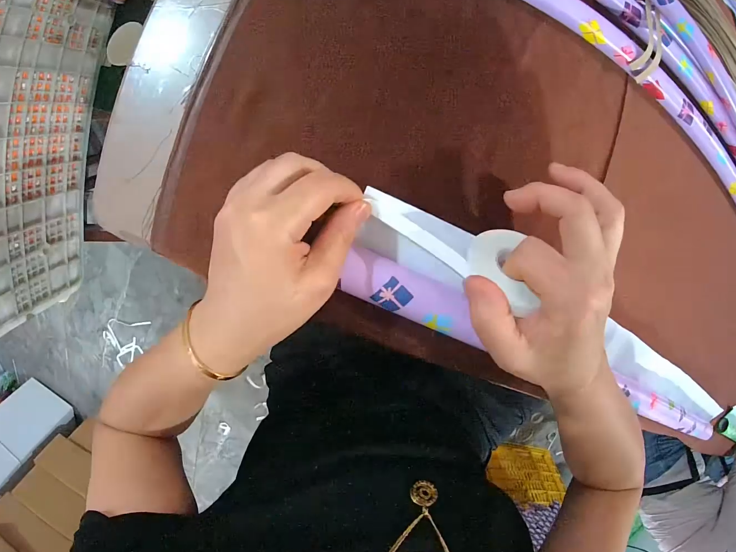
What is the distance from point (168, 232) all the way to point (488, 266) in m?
0.226

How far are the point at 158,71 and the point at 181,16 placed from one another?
0.050 metres

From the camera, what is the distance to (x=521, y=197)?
175 mm

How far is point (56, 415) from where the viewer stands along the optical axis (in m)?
1.170

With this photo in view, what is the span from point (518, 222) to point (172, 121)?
259mm

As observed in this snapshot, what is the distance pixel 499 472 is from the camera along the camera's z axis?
1.054 meters

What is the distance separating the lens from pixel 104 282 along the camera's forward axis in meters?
1.045

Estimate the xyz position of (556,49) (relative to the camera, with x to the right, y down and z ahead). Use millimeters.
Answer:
(154, -172, 189)

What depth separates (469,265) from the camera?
7.63 inches

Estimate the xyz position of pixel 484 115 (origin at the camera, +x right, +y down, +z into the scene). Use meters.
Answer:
(0.083, -0.108, 0.205)

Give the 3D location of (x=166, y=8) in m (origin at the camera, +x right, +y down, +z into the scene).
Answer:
(-0.148, -0.215, 0.168)

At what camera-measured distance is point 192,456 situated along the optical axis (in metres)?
1.227

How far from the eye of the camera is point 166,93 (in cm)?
19.1

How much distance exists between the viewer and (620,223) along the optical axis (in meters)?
0.149

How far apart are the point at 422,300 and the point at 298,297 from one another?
0.274 ft

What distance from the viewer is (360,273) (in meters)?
0.210
